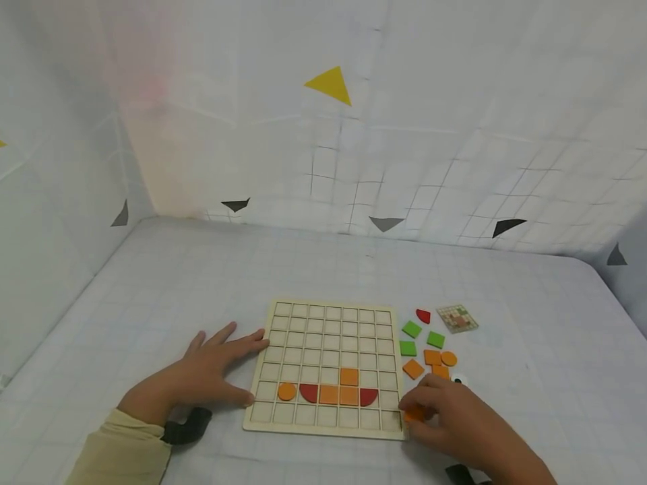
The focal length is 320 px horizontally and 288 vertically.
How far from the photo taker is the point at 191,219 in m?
0.73

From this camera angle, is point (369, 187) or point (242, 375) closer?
point (242, 375)

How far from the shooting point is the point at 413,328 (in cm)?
54.6

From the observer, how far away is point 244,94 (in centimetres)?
47.9

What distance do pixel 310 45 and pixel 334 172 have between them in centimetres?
22.5

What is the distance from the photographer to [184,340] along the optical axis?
49.9cm

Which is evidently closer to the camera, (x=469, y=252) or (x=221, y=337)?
(x=221, y=337)

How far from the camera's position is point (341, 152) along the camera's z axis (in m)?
0.56

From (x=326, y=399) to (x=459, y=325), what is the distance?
0.896ft

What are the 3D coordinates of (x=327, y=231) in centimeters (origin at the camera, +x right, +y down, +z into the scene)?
(1.0, -2.8, 71.5)

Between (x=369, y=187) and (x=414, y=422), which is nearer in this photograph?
(x=414, y=422)

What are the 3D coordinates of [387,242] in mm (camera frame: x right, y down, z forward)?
(145, 0, 716)

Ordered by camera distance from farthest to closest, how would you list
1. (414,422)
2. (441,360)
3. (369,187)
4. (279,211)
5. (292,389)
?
(279,211) → (369,187) → (441,360) → (292,389) → (414,422)

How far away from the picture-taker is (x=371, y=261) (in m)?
0.66

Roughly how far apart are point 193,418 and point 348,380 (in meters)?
0.21

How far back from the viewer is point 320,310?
21.94 inches

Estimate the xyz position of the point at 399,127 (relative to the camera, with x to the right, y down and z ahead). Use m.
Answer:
(0.123, -0.205, 0.513)

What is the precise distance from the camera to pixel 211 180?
2.039 feet

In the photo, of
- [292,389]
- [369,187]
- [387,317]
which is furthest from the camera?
[369,187]

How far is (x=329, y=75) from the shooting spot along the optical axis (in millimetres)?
460

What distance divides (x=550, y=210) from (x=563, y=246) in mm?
159

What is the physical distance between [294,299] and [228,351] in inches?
6.02

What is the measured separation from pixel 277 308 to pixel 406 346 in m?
0.23
